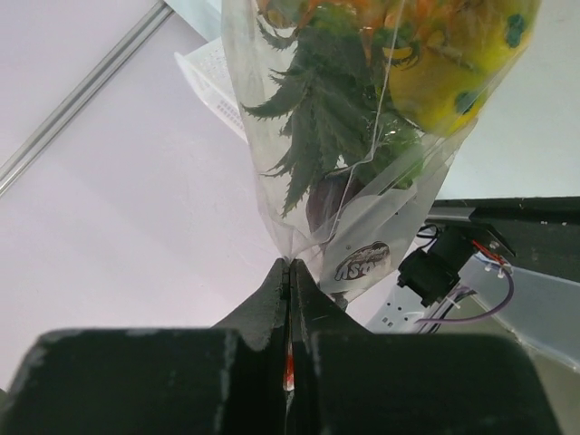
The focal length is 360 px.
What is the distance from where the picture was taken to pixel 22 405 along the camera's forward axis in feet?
0.096

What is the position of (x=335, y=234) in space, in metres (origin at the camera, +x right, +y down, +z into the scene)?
(0.018, 0.006, 0.135)

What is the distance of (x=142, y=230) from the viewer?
87.2 centimetres

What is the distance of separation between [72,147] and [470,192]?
871mm

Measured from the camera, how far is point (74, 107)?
828mm

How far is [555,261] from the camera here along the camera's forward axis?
46.3 centimetres

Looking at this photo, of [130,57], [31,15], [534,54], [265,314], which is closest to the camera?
[265,314]

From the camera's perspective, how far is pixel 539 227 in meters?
0.430

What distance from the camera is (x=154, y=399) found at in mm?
29

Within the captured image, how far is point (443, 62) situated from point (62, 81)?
899 mm

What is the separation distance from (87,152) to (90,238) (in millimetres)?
210

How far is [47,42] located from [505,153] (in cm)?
85.9

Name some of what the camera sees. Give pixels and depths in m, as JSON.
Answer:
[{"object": "green leafy crown", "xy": [313, 119], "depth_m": 0.129}]

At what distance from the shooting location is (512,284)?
1.950 feet

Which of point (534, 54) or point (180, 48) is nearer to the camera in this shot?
point (534, 54)

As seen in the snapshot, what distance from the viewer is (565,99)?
26.4 cm

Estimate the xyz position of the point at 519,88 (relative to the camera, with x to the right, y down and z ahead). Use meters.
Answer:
(0.192, -0.107, 0.288)

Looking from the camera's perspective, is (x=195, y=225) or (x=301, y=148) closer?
(x=301, y=148)
